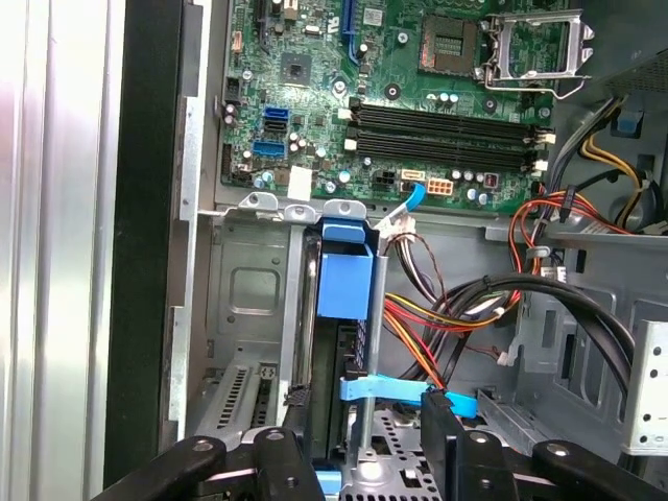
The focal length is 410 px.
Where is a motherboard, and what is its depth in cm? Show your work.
Pixel: (358, 99)
Edges: (224, 89), (551, 107)
Size in the image = √((551 − 224)² + (107 − 89)²) = 327 px
Physical size ≈ 24.7 cm
Distance from the camera = focal length × physical size ÷ size in the image = 410 × 24.7 ÷ 327 = 31.0 cm
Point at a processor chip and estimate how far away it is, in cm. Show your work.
Pixel: (449, 37)
Edges: (422, 43), (475, 48)
Size in the image = √((475 − 422)² + (48 − 43)²) = 53 px
Physical size ≈ 4.1 cm
Distance from the camera = focal length × physical size ÷ size in the image = 410 × 4.1 ÷ 53 = 31.7 cm
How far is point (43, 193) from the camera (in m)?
0.310
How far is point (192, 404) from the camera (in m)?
0.251
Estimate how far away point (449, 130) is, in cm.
30.8
